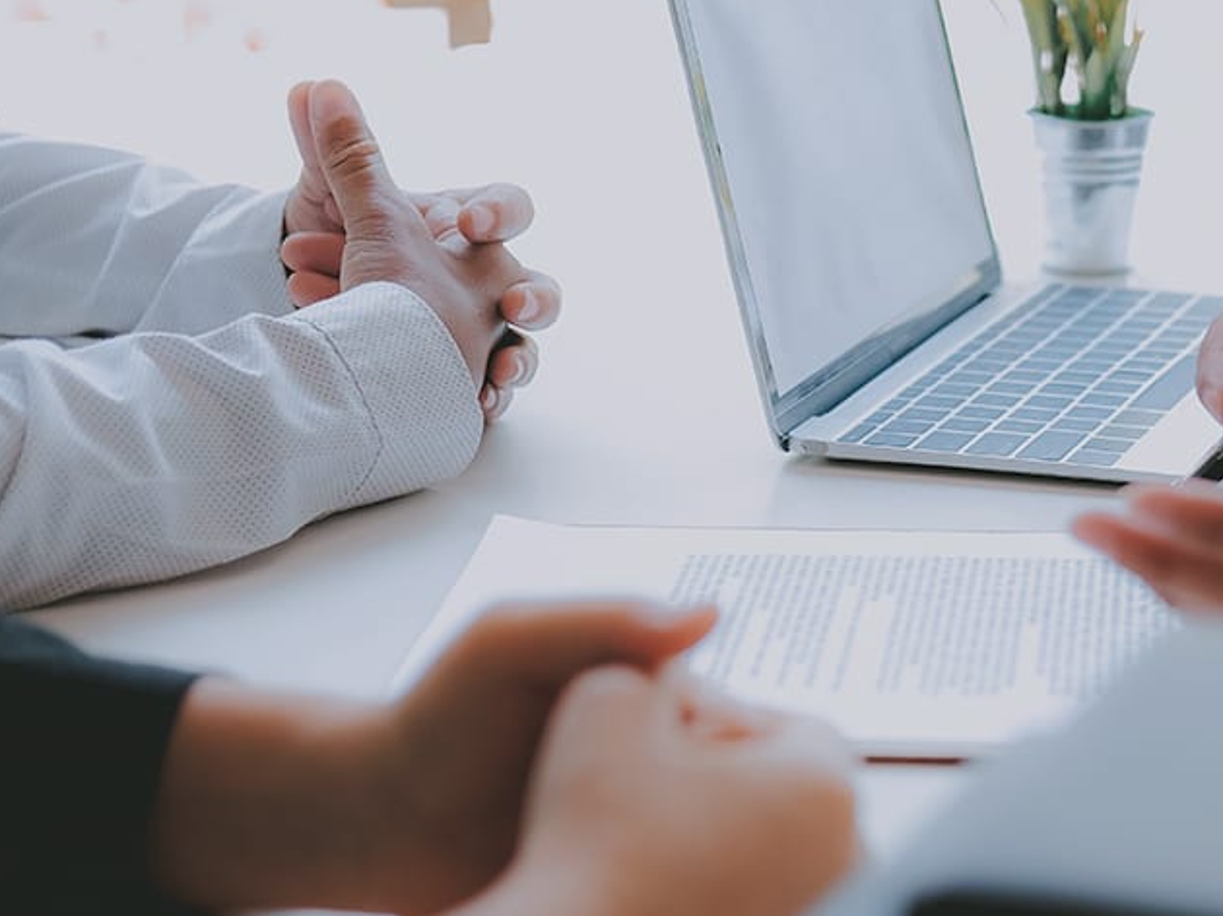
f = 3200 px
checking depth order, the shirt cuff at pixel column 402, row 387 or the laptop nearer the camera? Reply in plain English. When the shirt cuff at pixel column 402, row 387 and the laptop are compared by distance to the camera, the closer is the shirt cuff.
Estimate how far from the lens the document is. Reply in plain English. The document lies at roughly 3.4 feet from the camera.
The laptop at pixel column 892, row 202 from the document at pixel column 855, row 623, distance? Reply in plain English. The Euclidean distance from the laptop at pixel column 892, row 202 to the document at pixel column 855, row 623 measures 1.1 feet.
